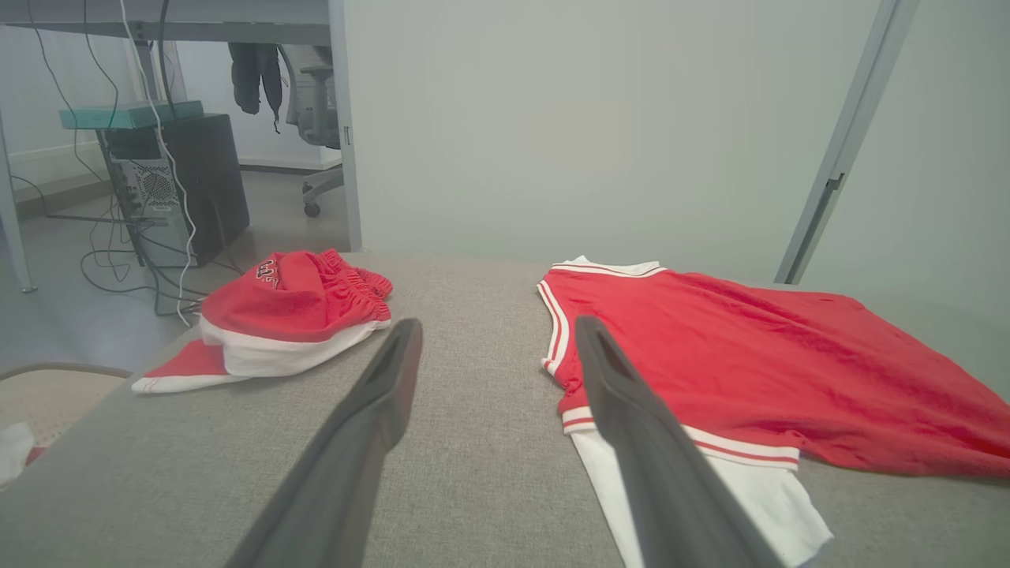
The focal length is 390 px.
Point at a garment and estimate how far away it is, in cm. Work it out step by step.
Location: (303, 306)
Edge pixels: (231, 282), (284, 376)
Span in pixels = √((284 - 231)² + (376 - 282)²) = 108 px
True span ≈ 8.4 cm
Depth = focal length · true span / span in pixels = 390 · 8.4 / 108 = 30.3 cm
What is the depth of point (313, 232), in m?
1.833
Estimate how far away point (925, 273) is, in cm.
86.7
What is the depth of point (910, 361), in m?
0.367
